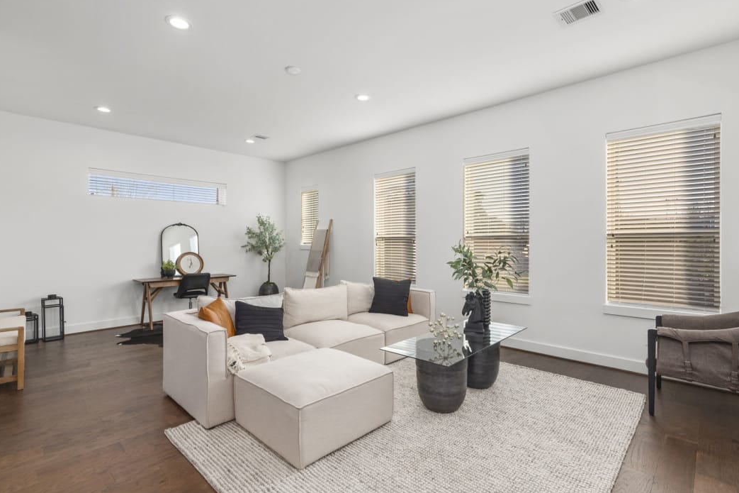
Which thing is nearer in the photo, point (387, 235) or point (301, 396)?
point (301, 396)

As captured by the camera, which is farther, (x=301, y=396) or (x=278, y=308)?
(x=278, y=308)

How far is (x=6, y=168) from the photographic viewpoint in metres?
4.79

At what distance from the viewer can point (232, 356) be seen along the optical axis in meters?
2.64

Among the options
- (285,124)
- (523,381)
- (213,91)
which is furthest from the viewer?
(285,124)

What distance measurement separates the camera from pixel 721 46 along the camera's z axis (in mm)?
2995

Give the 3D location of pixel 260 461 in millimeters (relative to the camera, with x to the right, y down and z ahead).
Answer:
(-595, 1175, 2152)

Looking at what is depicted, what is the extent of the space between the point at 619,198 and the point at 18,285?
6.86 metres

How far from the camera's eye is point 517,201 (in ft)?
14.1

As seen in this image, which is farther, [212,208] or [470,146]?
[212,208]

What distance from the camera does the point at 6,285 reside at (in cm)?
481

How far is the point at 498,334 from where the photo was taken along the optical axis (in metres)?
3.23

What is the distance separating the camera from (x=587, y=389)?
3.08m

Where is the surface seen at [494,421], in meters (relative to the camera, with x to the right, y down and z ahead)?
(0.84, 1.16, 2.57)

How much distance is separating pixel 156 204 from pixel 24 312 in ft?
7.18

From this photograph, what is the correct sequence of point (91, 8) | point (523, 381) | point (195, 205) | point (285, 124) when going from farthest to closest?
point (195, 205) → point (285, 124) → point (523, 381) → point (91, 8)

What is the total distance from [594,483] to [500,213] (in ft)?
9.86

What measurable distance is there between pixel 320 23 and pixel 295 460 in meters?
2.82

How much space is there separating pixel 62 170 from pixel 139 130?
1065 mm

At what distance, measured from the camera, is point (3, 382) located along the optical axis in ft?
10.9

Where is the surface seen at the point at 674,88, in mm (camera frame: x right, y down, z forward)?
(2609, -1351, 3210)

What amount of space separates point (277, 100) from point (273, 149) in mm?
2357

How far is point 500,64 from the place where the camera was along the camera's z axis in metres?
3.38
